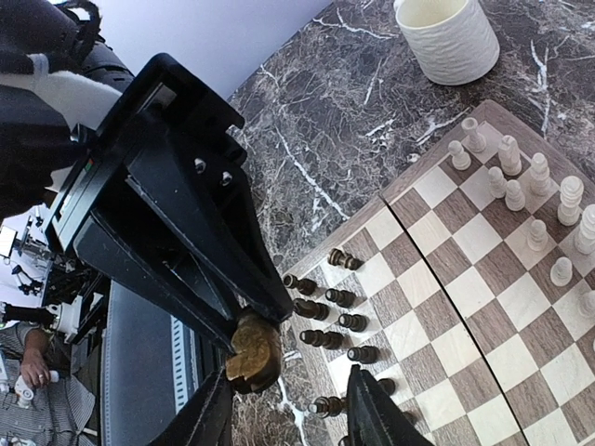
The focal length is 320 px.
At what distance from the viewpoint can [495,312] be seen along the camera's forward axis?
0.183 m

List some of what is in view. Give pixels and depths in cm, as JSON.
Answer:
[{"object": "cream mug", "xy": [446, 37], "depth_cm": 24.4}]

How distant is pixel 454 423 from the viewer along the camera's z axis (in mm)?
170

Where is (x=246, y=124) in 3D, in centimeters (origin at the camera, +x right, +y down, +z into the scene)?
(-8.1, -19.2, 59.5)

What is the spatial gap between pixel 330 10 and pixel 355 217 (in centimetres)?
51.7

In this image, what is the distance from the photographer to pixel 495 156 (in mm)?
222

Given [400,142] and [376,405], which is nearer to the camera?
[376,405]

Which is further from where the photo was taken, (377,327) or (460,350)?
(377,327)

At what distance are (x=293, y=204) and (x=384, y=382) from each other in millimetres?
254

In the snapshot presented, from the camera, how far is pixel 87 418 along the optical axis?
2.315 feet

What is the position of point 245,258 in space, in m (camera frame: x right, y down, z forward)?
(-0.015, 0.012, 0.109)

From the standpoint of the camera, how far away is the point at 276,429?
0.294m

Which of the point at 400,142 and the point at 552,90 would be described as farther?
the point at 400,142

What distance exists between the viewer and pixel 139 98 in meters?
0.108

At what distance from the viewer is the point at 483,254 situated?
0.672 ft

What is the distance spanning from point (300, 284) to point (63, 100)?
251 millimetres

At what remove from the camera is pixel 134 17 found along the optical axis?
55.6cm

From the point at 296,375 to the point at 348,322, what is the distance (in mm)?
110
